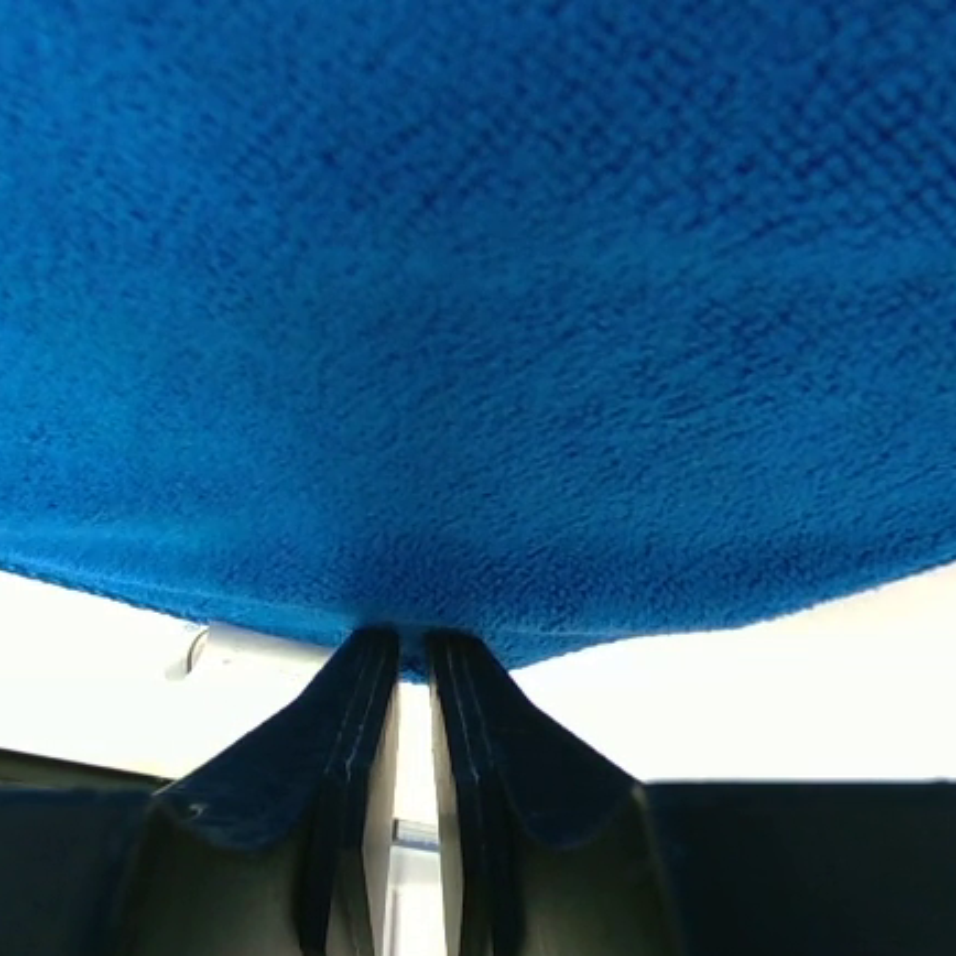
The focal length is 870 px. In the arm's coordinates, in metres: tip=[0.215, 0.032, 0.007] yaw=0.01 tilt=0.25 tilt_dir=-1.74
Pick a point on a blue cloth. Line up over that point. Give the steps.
Blue cloth: at (549, 329)
Where the gripper would land: (399, 634)
Offset right in the picture ≈ 0.014 m
Offset up in the picture ≈ 0.088 m
Picture right, in the arm's axes = (cos(yaw), sin(yaw)) = (cos(0.01), sin(0.01)) = (1.000, 0.010)
Picture up, in the arm's axes = (-sin(yaw), cos(yaw)) = (-0.010, 1.000)
Move = offset right × picture right + offset up × picture up = 0.014 × (1.000, 0.010) + 0.088 × (-0.010, 1.000) = (0.013, 0.088) m
Goal = tip + move = (0.215, 0.032) + (0.013, 0.088) = (0.228, 0.120) m
Length of the move = √(0.013² + 0.088²) = 0.089 m
Already lined up (within 0.02 m)? 0.089 ≥ 0.02, so no
